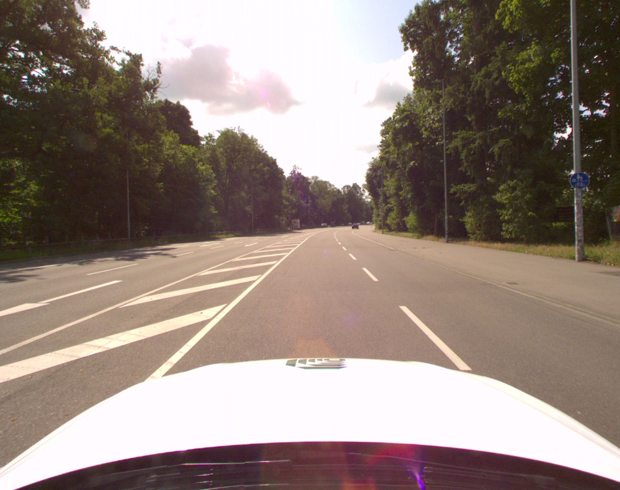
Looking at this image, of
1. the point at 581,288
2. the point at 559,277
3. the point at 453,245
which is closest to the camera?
the point at 581,288

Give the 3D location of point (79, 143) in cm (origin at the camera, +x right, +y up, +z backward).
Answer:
(-1350, 588, -2101)

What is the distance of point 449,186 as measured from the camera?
2983 cm

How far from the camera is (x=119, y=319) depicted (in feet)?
19.5

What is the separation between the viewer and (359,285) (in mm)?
9039

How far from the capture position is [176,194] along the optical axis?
132 feet

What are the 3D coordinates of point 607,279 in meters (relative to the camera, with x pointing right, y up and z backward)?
(7.55, -0.84, -9.35)

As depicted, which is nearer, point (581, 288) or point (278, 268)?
point (581, 288)

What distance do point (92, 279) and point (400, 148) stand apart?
29.9 meters

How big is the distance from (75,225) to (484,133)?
34.8 metres

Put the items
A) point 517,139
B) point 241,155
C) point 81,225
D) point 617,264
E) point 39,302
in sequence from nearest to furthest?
1. point 39,302
2. point 617,264
3. point 517,139
4. point 81,225
5. point 241,155

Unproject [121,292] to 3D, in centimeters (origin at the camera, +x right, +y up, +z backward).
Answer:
(-422, -103, -828)

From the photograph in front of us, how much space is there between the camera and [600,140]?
53.7 ft

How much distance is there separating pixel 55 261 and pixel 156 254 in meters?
4.26

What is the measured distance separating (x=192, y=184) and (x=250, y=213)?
22874 millimetres

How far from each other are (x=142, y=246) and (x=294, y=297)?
80.9 ft

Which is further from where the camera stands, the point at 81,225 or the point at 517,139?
the point at 81,225

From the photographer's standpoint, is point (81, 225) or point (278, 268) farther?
point (81, 225)

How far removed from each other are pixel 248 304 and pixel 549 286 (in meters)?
6.93

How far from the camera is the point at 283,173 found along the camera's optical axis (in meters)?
76.4

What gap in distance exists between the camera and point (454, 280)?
388 inches

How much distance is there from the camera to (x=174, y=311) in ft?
21.2

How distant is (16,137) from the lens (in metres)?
20.4
